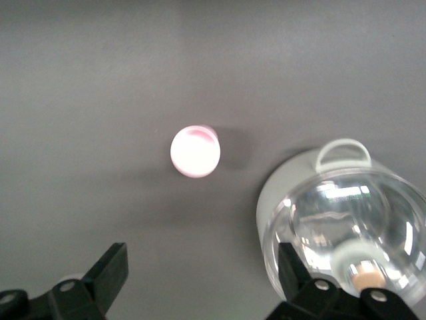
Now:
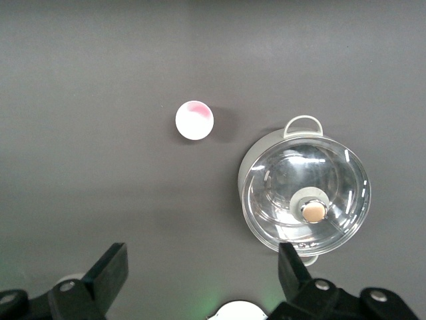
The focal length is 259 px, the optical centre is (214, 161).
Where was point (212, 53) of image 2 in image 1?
[213, 60]
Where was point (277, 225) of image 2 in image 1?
hidden
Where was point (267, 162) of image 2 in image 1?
[296, 199]
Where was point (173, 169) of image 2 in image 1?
[175, 205]
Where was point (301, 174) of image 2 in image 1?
[339, 208]
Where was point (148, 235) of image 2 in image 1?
[152, 283]
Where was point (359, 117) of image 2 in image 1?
[413, 127]
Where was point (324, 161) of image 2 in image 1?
[370, 191]
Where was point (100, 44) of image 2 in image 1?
[74, 60]
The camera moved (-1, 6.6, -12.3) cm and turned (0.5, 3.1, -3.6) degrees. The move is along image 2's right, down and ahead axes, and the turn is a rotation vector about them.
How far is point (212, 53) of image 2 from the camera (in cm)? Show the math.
Match in image 1: (213, 60)
Lens distortion: small
Without the rotation = (213, 60) rotated by (-0.5, -3.1, 3.6) degrees = (205, 62)
Parallax in y = 62 - 53 = 9 px, too small to triangulate
Depth ≈ 56.3 cm
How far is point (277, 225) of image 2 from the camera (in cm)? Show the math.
Match in image 1: hidden, so can't triangulate
Depth ≈ 54.8 cm
